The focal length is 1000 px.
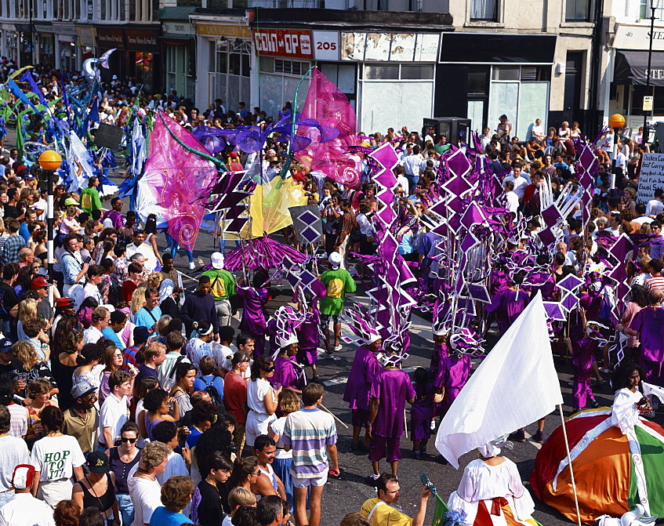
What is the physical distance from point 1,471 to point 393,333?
4553mm

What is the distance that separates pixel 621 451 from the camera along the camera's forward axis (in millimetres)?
8369

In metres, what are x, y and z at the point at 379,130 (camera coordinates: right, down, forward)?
(1.33, -3.75, 28.31)

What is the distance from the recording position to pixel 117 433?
300 inches

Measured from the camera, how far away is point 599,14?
2972 centimetres

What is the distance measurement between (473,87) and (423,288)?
56.6 ft

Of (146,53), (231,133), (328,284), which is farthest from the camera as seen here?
(146,53)

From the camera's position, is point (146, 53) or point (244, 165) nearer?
point (244, 165)

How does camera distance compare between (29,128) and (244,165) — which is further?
(29,128)

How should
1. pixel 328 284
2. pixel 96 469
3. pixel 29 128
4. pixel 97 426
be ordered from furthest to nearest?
1. pixel 29 128
2. pixel 328 284
3. pixel 97 426
4. pixel 96 469

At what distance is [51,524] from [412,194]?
39.2 feet

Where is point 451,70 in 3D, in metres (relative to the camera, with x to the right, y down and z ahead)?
(3.46, -5.60, 29.01)

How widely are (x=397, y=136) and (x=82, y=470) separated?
68.6 ft

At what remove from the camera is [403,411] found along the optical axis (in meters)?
8.94

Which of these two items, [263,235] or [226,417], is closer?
[226,417]

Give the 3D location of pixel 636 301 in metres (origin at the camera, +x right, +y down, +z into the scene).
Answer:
(3.26, 0.41, 10.76)

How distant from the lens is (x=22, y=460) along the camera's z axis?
22.1 feet

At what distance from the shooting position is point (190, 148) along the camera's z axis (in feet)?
47.7

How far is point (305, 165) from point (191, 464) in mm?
9556

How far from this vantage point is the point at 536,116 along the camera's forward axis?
30.2 meters

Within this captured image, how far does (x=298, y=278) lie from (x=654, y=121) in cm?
2285

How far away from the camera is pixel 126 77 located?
153ft

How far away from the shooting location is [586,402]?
10.8 meters
